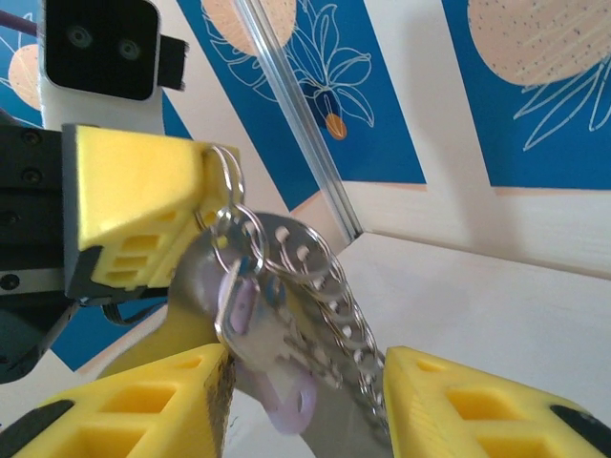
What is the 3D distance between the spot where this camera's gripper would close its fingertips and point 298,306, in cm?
1.5

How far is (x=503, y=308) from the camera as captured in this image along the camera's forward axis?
1.756 feet

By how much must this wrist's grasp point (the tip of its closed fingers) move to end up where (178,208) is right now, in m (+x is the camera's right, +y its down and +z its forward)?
(-0.034, -0.039, 0.004)

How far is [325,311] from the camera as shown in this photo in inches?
3.62

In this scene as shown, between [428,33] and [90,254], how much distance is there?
54.4 centimetres

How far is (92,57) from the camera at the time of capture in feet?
0.49

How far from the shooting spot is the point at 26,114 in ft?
1.93

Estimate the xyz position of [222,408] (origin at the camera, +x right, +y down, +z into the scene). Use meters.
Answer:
(-0.019, 0.041, 0.086)

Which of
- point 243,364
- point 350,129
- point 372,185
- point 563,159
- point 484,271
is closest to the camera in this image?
point 243,364

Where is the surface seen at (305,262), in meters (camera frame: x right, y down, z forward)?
(0.001, 0.008, 0.093)

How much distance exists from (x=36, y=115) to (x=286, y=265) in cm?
68.7

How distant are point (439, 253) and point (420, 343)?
220 millimetres

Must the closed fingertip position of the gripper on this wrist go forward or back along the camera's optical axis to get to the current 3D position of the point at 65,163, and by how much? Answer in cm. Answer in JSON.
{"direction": "forward", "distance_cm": 2.5}

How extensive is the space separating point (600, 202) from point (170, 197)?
1.810 ft

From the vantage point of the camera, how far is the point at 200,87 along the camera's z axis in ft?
2.38

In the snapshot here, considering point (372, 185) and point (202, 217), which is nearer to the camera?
point (202, 217)

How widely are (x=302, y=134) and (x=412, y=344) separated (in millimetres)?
506

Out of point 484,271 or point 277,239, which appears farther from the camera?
point 484,271

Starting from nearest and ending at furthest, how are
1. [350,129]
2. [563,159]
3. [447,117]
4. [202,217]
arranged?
1. [202,217]
2. [563,159]
3. [447,117]
4. [350,129]

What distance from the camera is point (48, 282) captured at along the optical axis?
5.67 inches

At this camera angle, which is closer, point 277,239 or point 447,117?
point 277,239

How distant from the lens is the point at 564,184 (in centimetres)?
48.8

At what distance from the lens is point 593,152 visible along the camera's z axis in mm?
440

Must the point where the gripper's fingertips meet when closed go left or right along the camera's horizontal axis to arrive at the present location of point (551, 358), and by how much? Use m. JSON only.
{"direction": "right", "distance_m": 0.294}

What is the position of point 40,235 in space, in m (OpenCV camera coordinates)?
(-0.098, 0.002, 0.138)

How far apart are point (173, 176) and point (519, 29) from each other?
48.3 cm

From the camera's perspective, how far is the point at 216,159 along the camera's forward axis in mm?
98
